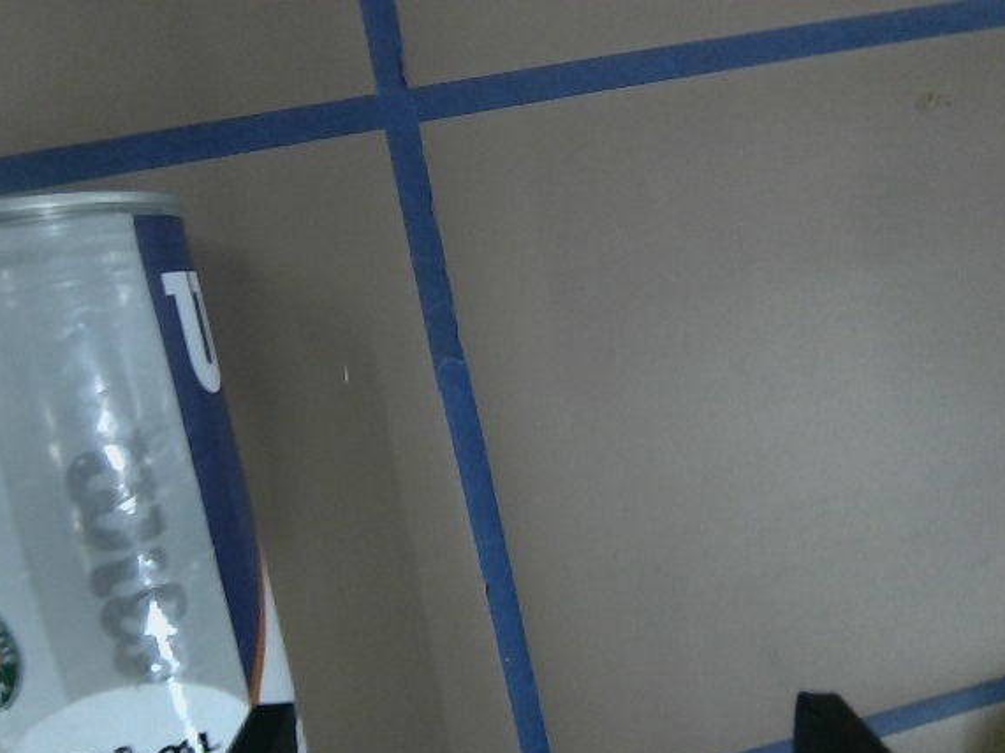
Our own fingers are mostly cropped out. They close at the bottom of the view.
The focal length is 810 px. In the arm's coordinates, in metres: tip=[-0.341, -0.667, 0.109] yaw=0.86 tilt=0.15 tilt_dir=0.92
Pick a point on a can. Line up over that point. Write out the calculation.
Can: at (85, 514)
Spot straight below the gripper: (469, 576)
Offset right in the image ≈ -0.092 m
Offset up in the image ≈ 0.039 m
Image right, in the arm's axes = (cos(yaw), sin(yaw)) = (cos(0.86), sin(0.86)) = (0.652, 0.758)
Image up, in the arm's axes = (-sin(yaw), cos(yaw)) = (-0.758, 0.652)
Move = offset right × image right + offset up × image up = -0.092 × (0.652, 0.758) + 0.039 × (-0.758, 0.652) = (-0.090, -0.044) m
Goal = tip + move = (-0.341, -0.667) + (-0.090, -0.044) = (-0.431, -0.711) m
Distance to move = √((-0.090)² + (-0.044)²) = 0.100 m
Lined up to begin with (within 0.02 m)? 0.100 ≥ 0.02, so no
